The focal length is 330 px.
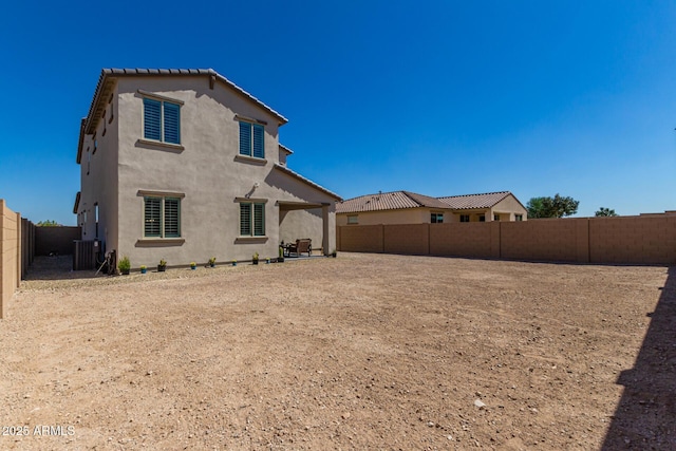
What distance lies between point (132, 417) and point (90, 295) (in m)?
6.94

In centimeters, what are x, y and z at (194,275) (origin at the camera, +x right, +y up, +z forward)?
(-509, -177, 1181)

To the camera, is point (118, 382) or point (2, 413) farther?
point (118, 382)

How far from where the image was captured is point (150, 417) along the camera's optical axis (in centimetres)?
283

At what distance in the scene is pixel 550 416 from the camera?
2.85 meters

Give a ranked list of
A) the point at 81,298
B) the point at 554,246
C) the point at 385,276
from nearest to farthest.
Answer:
the point at 81,298 → the point at 385,276 → the point at 554,246

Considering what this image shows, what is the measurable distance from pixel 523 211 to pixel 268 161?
102ft

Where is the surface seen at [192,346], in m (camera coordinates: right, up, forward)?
(-1.97, -1.65, 4.51)

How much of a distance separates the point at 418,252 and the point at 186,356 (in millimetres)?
19263

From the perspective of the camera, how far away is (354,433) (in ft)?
8.56

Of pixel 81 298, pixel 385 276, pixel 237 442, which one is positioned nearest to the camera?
pixel 237 442

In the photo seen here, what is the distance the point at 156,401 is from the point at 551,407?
11.9ft

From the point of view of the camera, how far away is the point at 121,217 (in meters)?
11.5

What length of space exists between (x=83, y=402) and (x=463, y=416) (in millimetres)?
3433

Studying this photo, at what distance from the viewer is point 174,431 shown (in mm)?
2643

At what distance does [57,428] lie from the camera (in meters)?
2.69

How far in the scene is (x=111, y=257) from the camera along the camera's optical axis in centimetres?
1191

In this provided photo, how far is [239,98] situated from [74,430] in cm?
1461

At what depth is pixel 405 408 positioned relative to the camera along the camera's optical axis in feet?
9.81

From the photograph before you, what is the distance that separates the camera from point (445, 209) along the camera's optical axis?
30172 mm

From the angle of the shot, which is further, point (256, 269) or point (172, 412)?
point (256, 269)

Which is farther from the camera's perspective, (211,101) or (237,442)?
(211,101)

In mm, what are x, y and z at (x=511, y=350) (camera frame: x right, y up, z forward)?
(2292, -1644, 4379)
